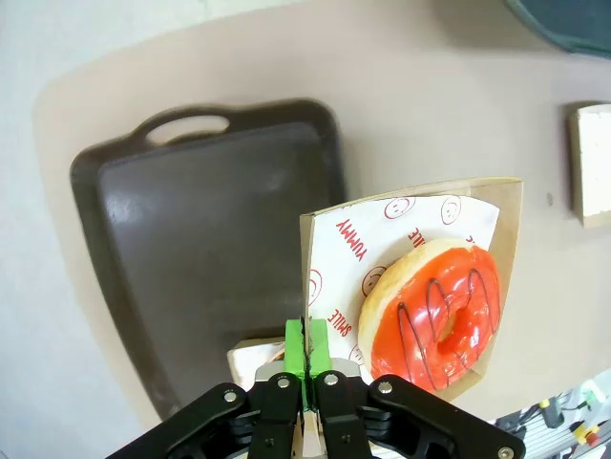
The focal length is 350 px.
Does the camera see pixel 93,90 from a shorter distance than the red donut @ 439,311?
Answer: no
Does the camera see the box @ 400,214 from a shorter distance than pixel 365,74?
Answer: yes
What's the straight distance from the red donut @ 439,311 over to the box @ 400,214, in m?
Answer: 0.053 meters
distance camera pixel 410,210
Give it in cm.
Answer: 14.6 centimeters
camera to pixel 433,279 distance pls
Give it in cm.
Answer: 15.1 centimeters
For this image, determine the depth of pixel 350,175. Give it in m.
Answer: 0.336 meters
